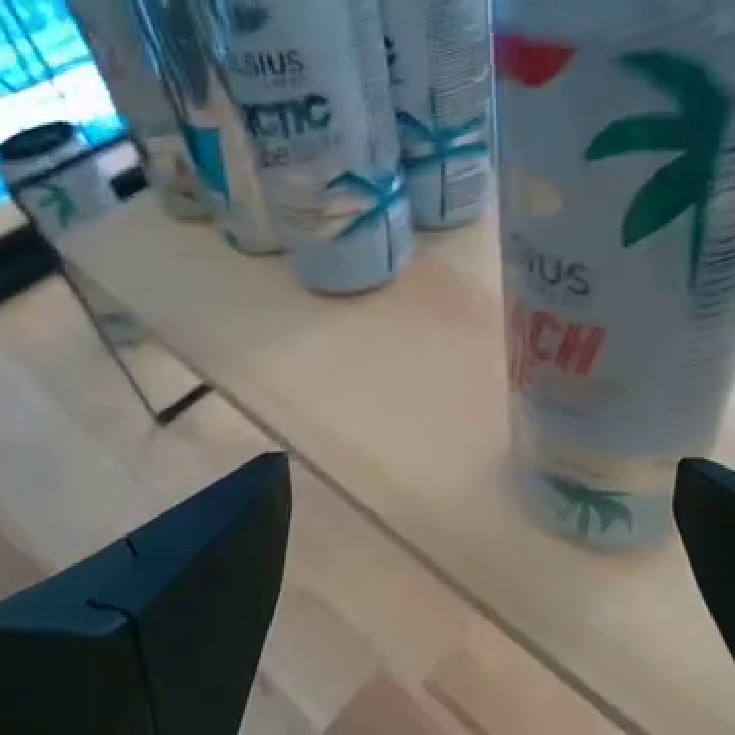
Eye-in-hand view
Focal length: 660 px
1. tcp to the can @ (640,266) along the approach axis, how far
2.3cm
2. to point at the can @ (640,266) how must the gripper move in left right and up down
right by 2.6cm; up by 3.1cm
